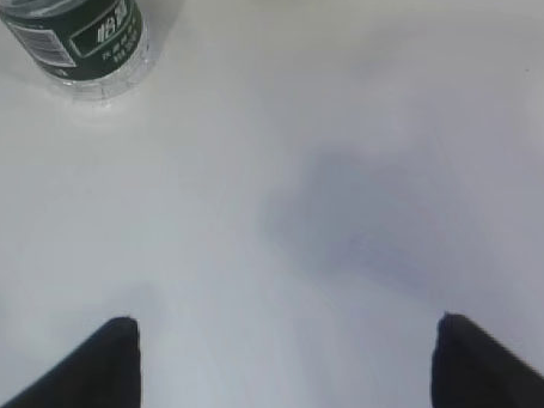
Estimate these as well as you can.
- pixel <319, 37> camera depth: 33 cm
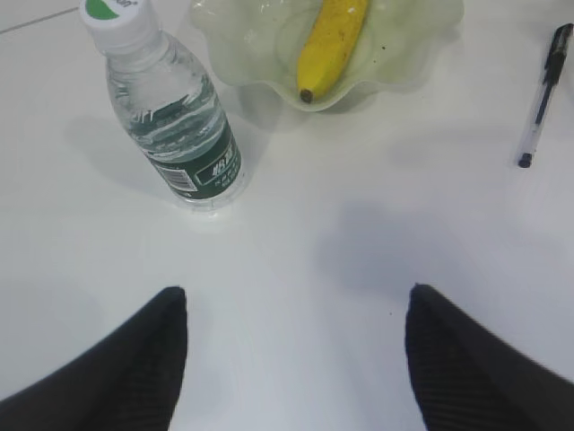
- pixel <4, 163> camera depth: 39 cm
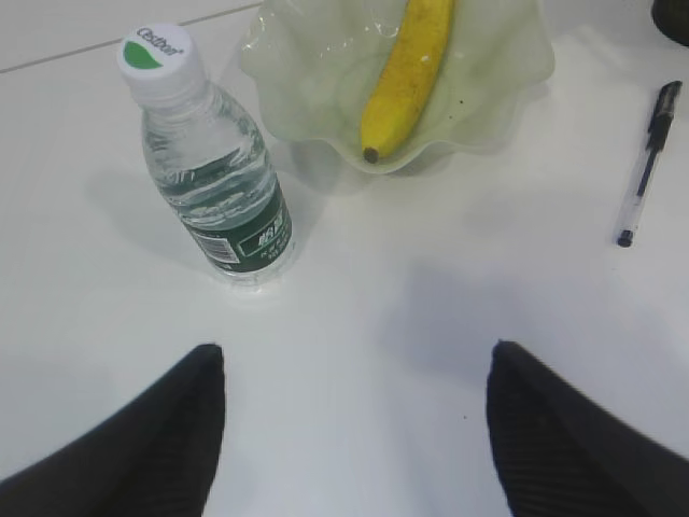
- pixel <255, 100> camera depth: 43 cm
